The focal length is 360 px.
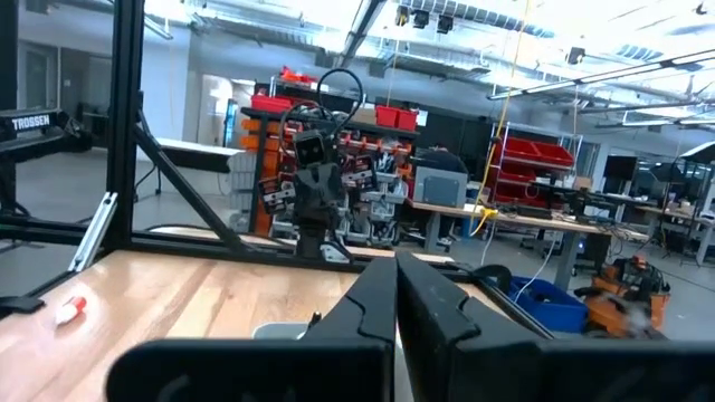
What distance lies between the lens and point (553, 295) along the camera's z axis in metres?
2.63

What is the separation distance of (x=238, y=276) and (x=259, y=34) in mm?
4756

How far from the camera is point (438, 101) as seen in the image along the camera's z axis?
5001mm

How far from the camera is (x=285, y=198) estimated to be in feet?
1.90

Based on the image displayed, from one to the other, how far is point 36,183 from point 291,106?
2.79 meters

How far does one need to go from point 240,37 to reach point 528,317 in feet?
16.33

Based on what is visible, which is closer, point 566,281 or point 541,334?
point 541,334

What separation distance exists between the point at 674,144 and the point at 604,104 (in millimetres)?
1110

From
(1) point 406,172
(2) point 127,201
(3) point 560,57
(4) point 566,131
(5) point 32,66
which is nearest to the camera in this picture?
(2) point 127,201

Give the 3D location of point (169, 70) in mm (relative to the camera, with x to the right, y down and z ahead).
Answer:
(-2366, -1647, 4482)

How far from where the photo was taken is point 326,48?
4.72 m

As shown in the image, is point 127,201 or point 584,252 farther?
point 584,252

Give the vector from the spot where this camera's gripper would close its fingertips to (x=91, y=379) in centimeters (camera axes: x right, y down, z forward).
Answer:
(-27.1, 15.3, 24.0)

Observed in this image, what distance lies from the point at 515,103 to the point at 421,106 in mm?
1405

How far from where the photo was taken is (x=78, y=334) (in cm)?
41.1

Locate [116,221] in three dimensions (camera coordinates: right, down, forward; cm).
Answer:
(-43.7, 3.4, 64.8)

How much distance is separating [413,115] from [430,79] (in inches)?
115.77

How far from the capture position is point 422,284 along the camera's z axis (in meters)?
0.08

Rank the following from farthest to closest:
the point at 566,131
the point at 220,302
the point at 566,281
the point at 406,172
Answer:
the point at 566,131, the point at 566,281, the point at 406,172, the point at 220,302

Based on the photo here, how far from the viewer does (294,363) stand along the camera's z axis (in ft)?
0.11

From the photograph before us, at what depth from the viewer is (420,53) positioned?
4.74 metres

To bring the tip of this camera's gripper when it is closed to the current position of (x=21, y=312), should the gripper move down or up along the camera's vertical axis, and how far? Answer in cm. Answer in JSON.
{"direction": "down", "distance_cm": 11.3}

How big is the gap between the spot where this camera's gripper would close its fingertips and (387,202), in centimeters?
219.7

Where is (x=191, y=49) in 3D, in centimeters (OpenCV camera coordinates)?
(-211.7, -193.9, 454.5)

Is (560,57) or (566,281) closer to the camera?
(566,281)

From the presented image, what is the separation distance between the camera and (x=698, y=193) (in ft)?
14.48

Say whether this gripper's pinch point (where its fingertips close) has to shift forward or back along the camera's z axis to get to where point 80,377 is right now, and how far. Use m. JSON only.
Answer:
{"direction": "forward", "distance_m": 0.240}
